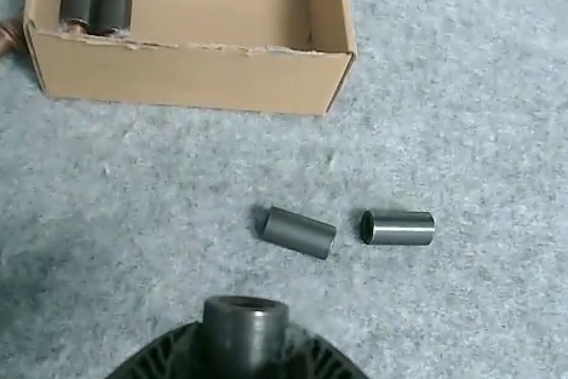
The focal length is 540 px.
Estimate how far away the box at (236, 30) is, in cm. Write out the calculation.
Actual size ≈ 15.2 cm
Opposite edges: (24, 30), (354, 30)
Size in the image = 354 - 24 = 330 px
Distance = focal length * actual size / size in the image = 540 * 15.2 / 330 = 24.9 cm
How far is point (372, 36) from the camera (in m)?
0.349
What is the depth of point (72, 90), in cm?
27.6
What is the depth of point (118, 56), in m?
0.255
